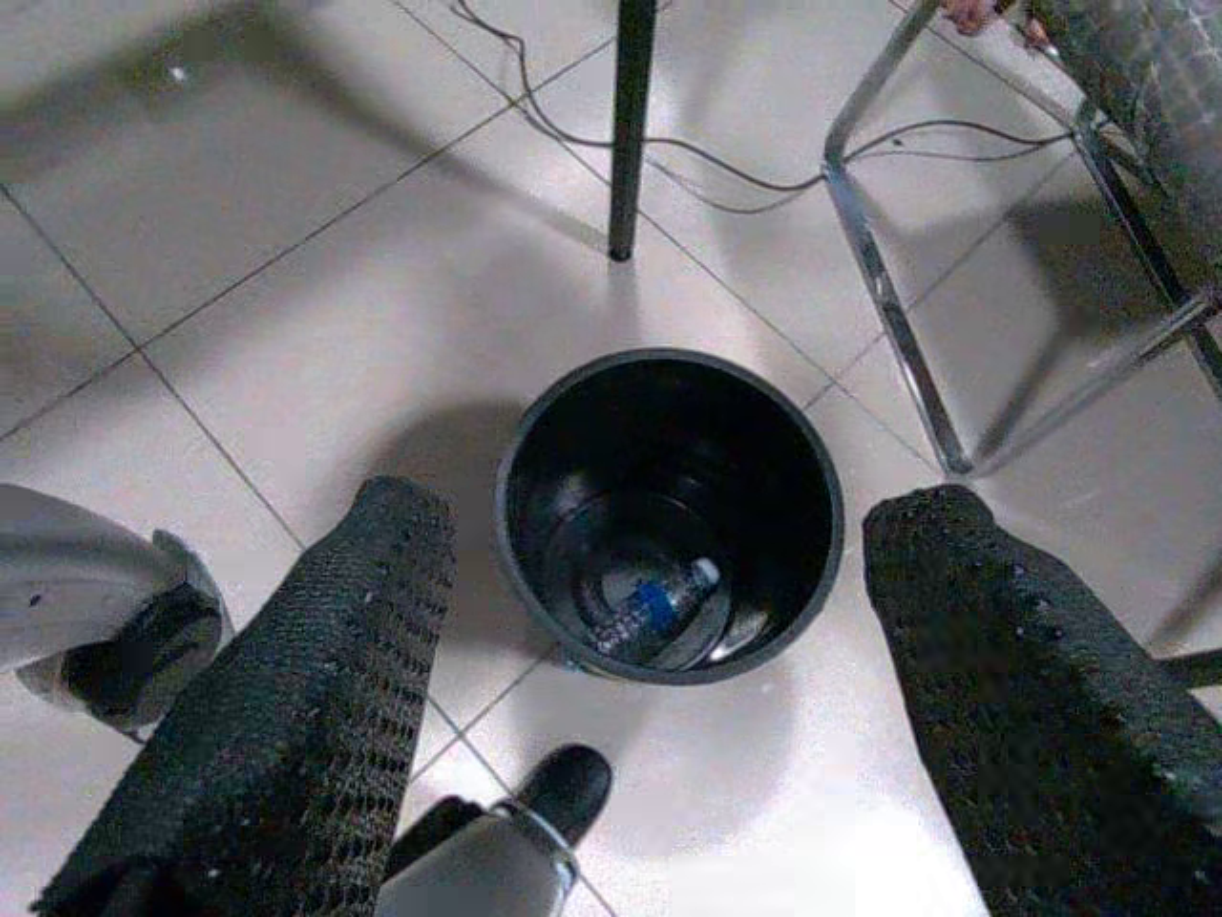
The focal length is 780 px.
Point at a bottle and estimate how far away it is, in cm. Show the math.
Pixel: (659, 606)
Opposite edges: (635, 586), (679, 629)
Size in pixels = sqrt((679 - 635)**2 + (629 - 586)**2) = 62 px
Actual size ~ 5.4 cm
Distance from the camera = focal length * actual size / size in pixels = 780 * 5.4 / 62 = 67.9 cm
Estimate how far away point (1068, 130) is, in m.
0.95
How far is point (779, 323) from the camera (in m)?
0.85
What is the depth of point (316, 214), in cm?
87.5
